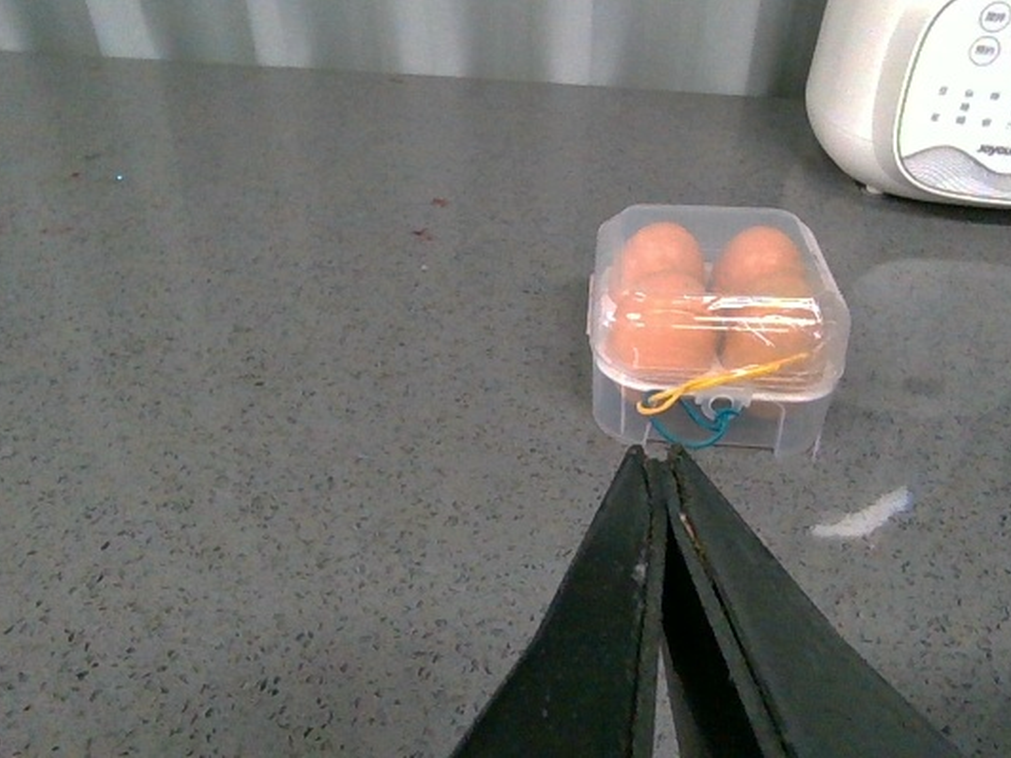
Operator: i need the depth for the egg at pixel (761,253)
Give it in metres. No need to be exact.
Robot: About 0.32 m.
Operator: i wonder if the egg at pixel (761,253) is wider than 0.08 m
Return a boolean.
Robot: False
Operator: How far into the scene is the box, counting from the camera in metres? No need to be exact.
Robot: About 0.29 m.
